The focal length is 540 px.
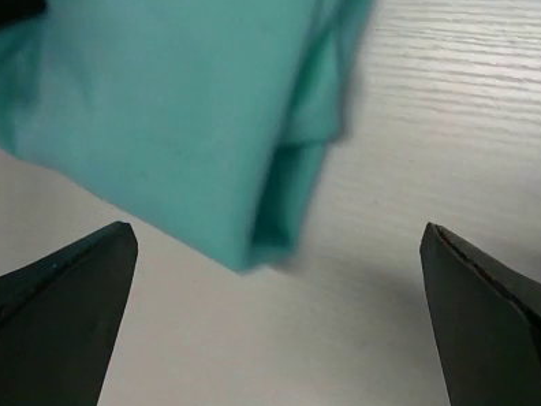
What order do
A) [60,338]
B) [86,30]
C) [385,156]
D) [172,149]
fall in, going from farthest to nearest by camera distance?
[86,30], [172,149], [385,156], [60,338]

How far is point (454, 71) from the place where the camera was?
0.218m

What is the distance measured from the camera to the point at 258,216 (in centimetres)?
26.3

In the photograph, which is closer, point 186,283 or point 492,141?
point 492,141

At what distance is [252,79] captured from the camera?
9.23 inches

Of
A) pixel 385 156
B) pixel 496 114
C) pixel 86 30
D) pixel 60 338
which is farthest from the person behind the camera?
pixel 86 30

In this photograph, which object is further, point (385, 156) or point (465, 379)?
point (385, 156)

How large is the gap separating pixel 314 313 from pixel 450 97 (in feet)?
0.395

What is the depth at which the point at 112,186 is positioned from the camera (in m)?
0.279

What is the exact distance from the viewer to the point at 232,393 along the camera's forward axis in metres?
0.295

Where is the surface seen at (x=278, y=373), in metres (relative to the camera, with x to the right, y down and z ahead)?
(0.004, 0.087, 0.278)

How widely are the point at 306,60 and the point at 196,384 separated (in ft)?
0.624

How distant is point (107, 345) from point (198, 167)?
127 millimetres

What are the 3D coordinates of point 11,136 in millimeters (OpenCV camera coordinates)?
(-149, -39, 314)

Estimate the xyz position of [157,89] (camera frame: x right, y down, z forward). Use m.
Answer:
(-0.055, -0.056, 0.264)

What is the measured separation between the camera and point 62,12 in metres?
0.298

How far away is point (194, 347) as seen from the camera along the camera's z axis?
0.306 m

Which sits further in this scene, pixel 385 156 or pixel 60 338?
pixel 385 156

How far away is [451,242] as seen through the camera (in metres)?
0.126

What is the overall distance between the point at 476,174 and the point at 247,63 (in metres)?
0.109

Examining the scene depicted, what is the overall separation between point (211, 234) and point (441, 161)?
0.354ft

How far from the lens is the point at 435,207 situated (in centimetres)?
22.8

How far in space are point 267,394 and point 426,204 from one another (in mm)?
132
